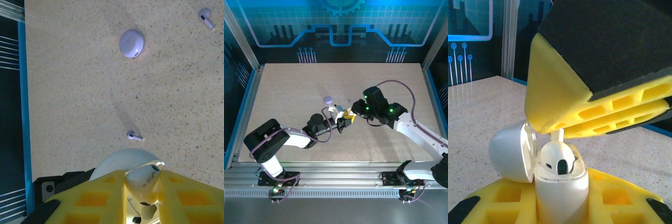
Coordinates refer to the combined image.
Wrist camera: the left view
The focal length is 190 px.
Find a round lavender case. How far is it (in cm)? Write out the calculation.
Pixel: (131, 43)
Edge pixels: (131, 29), (131, 57)
Size in pixels = 57 - 29 = 28 px
Physical size: about 4.9 cm
Distance from the camera = focal length * physical size / size in pixels = 190 * 4.9 / 28 = 33.3 cm
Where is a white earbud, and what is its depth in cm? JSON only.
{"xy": [142, 178], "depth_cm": 8.8}
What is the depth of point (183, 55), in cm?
29.0
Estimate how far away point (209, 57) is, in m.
0.266
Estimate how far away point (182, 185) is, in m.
0.073
